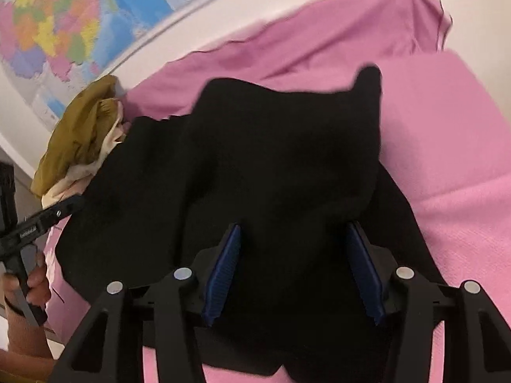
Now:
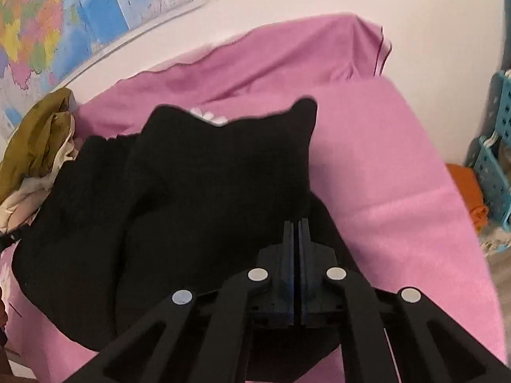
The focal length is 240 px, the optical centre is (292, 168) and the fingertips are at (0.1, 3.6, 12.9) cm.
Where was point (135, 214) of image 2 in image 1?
[191, 193]
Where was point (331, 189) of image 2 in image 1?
[402, 169]
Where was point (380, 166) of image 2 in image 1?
[454, 146]
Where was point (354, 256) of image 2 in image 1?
[429, 245]
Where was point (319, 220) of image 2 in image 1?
[390, 204]
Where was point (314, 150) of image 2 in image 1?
[382, 126]
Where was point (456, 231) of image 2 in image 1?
out of view
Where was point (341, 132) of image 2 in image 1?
[410, 107]
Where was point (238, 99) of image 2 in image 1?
[298, 74]
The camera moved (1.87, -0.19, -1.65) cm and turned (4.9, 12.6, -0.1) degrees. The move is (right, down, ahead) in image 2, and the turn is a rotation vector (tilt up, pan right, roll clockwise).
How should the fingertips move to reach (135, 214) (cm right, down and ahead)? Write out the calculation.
Same point in image 1: (191, 193)
Lens distortion: too large to triangulate
Depth by eye ≈ 16.9 cm
Right of the camera ≈ -13.3 cm
Down from the camera ≈ 3.9 cm
From the fingertips = (right, down, depth) − fingertips = (-13.3, 3.9, 16.9) − (0.1, 3.6, 12.9) = (-13.4, 0.3, 4.0) cm
Would closing now pinch that exact spot? no
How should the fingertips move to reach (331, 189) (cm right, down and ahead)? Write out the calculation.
Same point in image 1: (402, 169)
Lens distortion: too large to triangulate
Depth by eye ≈ 20.5 cm
Right of the camera = (x − centre x) × depth ÷ focal length = (331 − 292) × 20.5 ÷ 240 = 3.3 cm
Down from the camera = (y − centre y) × depth ÷ focal length = (189 − 168) × 20.5 ÷ 240 = 1.8 cm
From the fingertips = (right, down, depth) − fingertips = (3.3, 1.8, 20.5) − (0.1, 3.6, 12.9) = (3.2, -1.8, 7.6) cm
Would closing now pinch that exact spot? no
